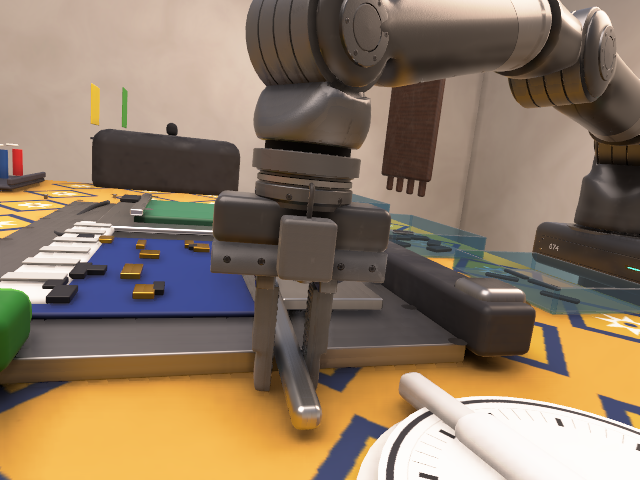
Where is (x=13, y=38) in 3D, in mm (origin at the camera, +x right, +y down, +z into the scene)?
(-1599, -1051, 2318)

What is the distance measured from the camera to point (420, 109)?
2.00 meters

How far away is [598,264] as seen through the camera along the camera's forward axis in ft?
2.61

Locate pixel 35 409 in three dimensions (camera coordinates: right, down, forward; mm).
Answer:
(-167, 99, 260)

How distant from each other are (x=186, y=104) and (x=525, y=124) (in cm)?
206.2

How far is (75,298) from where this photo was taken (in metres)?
0.37

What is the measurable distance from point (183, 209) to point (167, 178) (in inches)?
28.64

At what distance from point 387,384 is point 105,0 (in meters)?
2.78

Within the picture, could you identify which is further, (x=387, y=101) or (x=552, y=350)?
(x=387, y=101)

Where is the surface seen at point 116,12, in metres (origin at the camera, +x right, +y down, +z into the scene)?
(-1.112, -1.243, 2.428)

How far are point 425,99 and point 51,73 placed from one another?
1.98m

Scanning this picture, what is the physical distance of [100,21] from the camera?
241.5 centimetres

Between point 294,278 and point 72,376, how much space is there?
0.547 feet

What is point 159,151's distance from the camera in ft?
4.81

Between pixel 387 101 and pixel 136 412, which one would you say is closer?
pixel 136 412

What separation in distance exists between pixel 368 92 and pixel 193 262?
8.680ft

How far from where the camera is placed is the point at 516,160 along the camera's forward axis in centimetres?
280.2

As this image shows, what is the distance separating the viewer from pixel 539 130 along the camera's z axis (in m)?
2.63

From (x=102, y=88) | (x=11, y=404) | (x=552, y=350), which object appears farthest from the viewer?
(x=102, y=88)

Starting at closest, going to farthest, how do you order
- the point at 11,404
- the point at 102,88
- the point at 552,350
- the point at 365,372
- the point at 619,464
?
1. the point at 619,464
2. the point at 11,404
3. the point at 365,372
4. the point at 552,350
5. the point at 102,88

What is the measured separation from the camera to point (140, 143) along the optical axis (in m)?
1.45

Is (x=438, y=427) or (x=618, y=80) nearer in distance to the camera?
(x=438, y=427)

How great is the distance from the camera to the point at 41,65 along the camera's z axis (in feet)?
7.80
